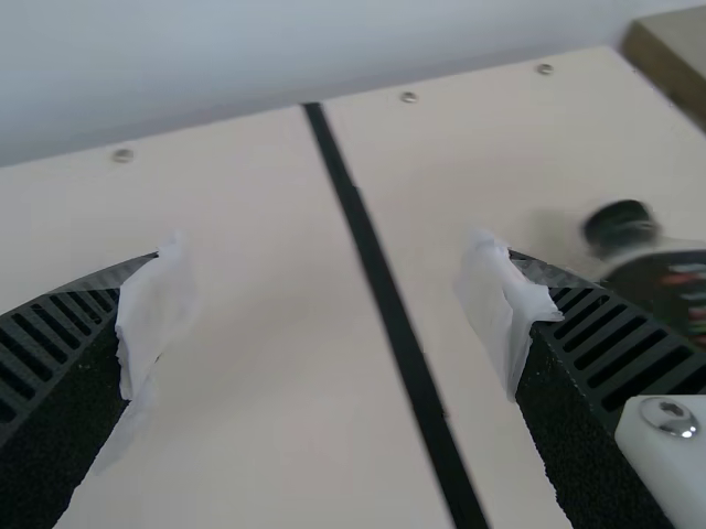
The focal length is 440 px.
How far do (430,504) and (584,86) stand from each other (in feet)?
1.23

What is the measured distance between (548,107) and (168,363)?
0.37 meters

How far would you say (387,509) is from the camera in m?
0.22

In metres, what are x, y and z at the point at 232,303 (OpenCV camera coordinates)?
(-0.080, 0.026, 0.285)

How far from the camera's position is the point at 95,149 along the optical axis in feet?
1.19

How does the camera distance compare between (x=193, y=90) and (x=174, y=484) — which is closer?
(x=174, y=484)

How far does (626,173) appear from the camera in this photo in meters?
0.34

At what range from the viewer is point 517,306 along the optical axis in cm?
8.8

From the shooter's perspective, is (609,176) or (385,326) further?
(609,176)

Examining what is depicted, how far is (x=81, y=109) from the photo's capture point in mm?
369

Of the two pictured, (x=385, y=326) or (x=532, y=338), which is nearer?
(x=532, y=338)

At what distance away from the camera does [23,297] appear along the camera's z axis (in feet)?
0.94

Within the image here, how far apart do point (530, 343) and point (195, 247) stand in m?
0.27

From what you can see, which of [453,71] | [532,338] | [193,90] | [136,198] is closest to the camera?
[532,338]

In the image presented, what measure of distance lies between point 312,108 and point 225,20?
9.7cm

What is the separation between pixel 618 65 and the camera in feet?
1.35

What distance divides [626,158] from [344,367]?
28.3 centimetres

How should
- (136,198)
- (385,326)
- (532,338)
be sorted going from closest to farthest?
(532,338), (385,326), (136,198)

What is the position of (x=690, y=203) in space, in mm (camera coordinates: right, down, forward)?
(254, -46, 323)

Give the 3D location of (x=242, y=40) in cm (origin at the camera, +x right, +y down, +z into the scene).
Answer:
(-9.5, -19.1, 36.6)

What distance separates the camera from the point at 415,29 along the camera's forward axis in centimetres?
40.5

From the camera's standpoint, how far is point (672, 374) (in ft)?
0.22

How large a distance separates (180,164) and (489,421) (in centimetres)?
29.5
